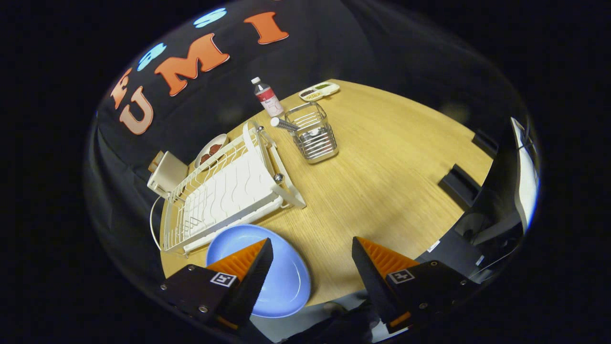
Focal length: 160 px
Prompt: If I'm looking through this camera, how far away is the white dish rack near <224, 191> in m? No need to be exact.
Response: Somewhere near 0.35 m.

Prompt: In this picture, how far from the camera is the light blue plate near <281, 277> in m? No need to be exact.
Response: Roughly 0.17 m.

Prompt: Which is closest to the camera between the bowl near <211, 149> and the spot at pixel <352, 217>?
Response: The spot at pixel <352, 217> is in front.

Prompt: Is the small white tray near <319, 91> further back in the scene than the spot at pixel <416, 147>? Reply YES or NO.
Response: YES.

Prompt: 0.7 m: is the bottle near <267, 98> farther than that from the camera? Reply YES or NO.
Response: NO.

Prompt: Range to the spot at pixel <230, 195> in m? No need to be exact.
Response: 0.33 m, roughly.

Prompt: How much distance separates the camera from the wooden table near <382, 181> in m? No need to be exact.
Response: Approximately 0.22 m.

